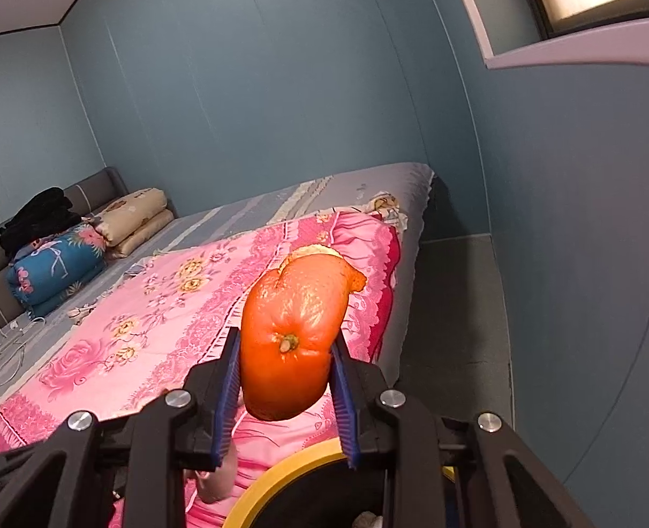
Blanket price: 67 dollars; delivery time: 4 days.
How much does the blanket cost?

The blanket costs 67 dollars.

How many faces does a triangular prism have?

Five faces

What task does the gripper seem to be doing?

It seems to be dropping an orange peel into a bin.

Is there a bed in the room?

Yes, there is.

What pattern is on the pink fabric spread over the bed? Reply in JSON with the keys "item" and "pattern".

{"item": "pink fabric", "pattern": "floral"}

Let me know the depth of pixel [436, 157]. Report lengths in m.

1.51

